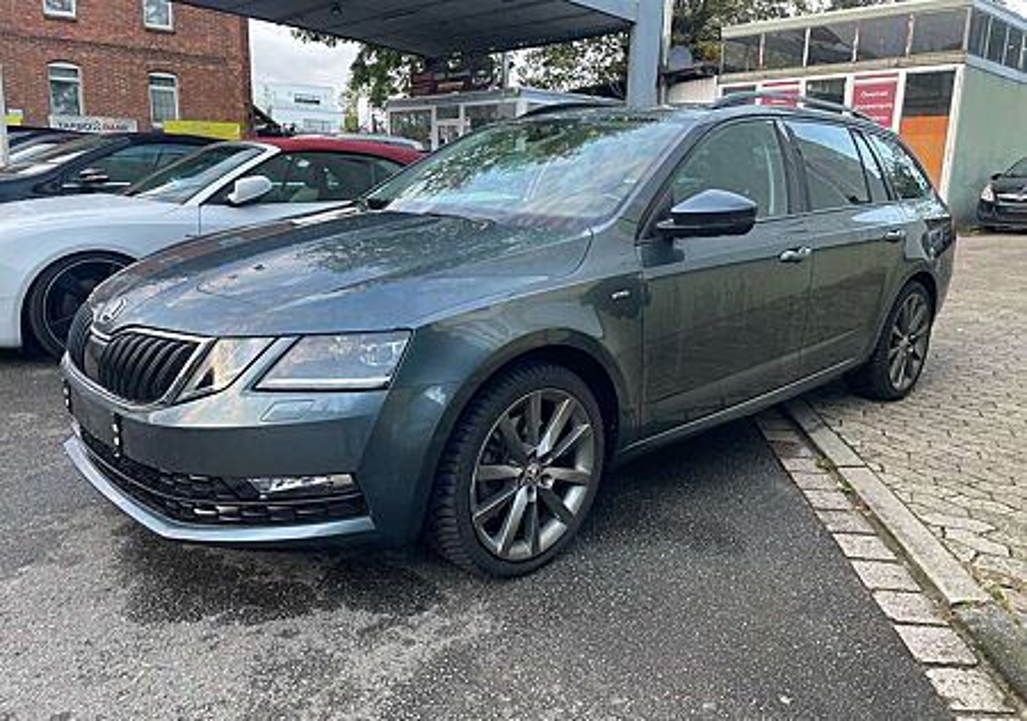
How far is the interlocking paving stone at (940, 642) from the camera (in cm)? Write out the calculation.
Edges: (893, 626), (976, 663)
Real span ≈ 28.1 cm
Apparent span = √((976 - 893)² + (663 - 626)²) = 91 px
Focal length ≈ 820 px
Distance = focal length × real span / apparent span = 820 × 28.1 / 91 = 253.2 cm
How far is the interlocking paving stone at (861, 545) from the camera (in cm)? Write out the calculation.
Edges: (833, 535), (896, 558)
Real span ≈ 25.8 cm
Apparent span = √((896 - 833)² + (558 - 535)²) = 67 px
Distance = focal length × real span / apparent span = 820 × 25.8 / 67 = 315.8 cm
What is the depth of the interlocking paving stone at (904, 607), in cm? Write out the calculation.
Edges: (872, 595), (945, 621)
Real span ≈ 25.8 cm
Apparent span = √((945 - 872)² + (621 - 595)²) = 77 px
Distance = focal length × real span / apparent span = 820 × 25.8 / 77 = 274.8 cm
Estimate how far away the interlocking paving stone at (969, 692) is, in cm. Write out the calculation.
Edges: (925, 671), (1014, 710)
Real span ≈ 27.8 cm
Apparent span = √((1014 - 925)² + (710 - 671)²) = 97 px
Distance = focal length × real span / apparent span = 820 × 27.8 / 97 = 235.0 cm
